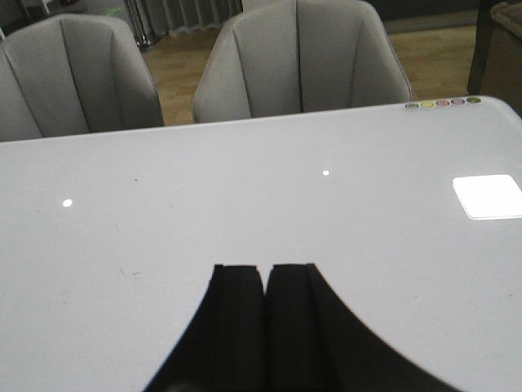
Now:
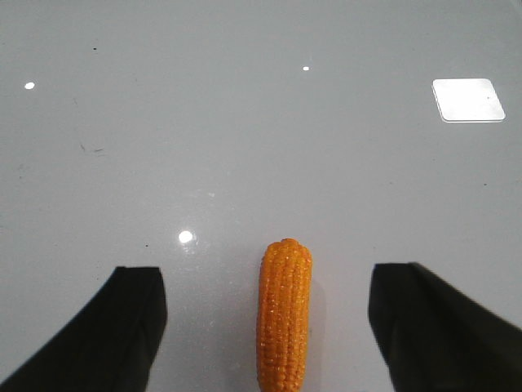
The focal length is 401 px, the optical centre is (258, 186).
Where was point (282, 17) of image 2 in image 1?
[301, 133]
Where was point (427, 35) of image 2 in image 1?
[439, 138]
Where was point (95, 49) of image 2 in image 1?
[135, 180]
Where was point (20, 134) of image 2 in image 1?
[66, 261]
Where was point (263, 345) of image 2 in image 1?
out of view
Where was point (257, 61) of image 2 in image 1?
[281, 175]
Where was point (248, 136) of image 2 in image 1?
[278, 247]
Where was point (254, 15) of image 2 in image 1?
[275, 133]
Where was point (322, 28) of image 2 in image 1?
[338, 139]
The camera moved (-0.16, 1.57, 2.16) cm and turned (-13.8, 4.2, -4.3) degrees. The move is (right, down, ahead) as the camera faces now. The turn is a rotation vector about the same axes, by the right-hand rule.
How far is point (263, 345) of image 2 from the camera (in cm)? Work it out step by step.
Match in image 1: out of view, so can't triangulate
Estimated depth ≈ 31.6 cm
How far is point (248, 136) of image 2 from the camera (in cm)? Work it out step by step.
Match in image 1: (278, 247)
Lens distortion: small
Corrected for the turn = (278, 247) rotated by (13.8, -4.2, 4.3) degrees = (247, 150)
Parallax in y = 150 − 136 = 14 px
Pixels from centre = 150 − 186 = -36 px
Depth = (focal length × move down − pixels from centre × move ahead) / parallax = (401 × 1.57 − (-36) × 2.16) / 14 = (629.57 − (-77.76)) / 14 = 707.33 / 14 = 50.5 cm
